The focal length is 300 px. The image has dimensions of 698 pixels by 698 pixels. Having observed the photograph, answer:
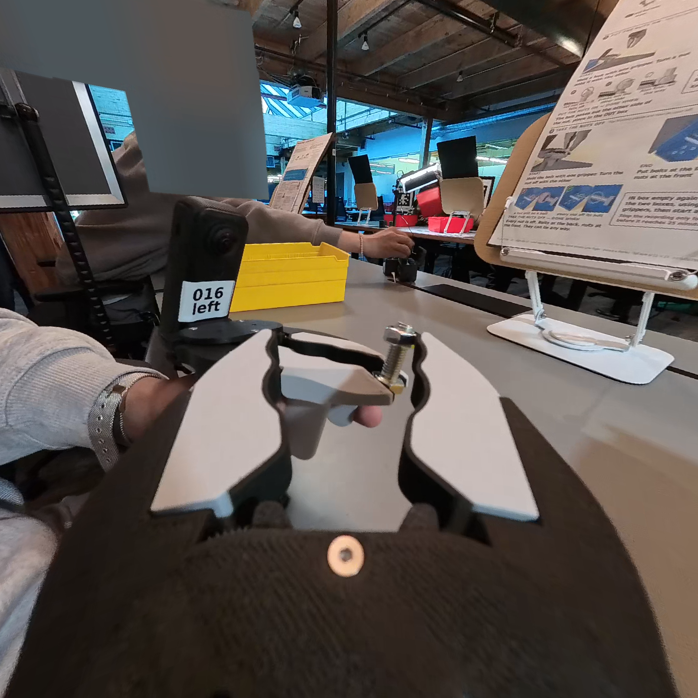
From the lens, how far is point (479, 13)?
3962 mm

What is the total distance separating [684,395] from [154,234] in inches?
45.28

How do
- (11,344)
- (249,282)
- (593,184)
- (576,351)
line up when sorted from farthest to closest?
(249,282) > (576,351) > (593,184) > (11,344)

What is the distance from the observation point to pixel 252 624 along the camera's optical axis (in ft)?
0.140

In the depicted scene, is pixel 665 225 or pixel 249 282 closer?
pixel 665 225

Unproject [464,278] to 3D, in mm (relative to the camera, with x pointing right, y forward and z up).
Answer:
(977, 2539, 591)

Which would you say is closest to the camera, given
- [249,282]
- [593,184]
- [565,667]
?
[565,667]

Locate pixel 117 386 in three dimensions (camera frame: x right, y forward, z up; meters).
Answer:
(-0.165, 0.212, -0.027)

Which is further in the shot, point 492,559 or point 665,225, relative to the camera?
point 665,225

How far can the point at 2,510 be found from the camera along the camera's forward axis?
24.0 cm

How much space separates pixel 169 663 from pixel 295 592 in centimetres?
1.7

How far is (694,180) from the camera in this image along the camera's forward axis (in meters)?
0.327

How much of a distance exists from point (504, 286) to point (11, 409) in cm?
229.5

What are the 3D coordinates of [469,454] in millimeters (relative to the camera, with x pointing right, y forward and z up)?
(30, 74, -26)

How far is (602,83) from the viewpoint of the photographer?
415mm

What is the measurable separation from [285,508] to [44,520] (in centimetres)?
24.4

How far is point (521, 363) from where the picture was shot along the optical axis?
432 mm

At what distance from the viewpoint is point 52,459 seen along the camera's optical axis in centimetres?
112.6

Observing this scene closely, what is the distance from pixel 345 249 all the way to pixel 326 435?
633mm

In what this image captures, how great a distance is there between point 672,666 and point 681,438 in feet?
0.776

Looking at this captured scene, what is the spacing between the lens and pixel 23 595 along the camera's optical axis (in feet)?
0.558

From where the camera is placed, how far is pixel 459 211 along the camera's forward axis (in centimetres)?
211.6

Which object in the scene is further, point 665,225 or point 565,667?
point 665,225
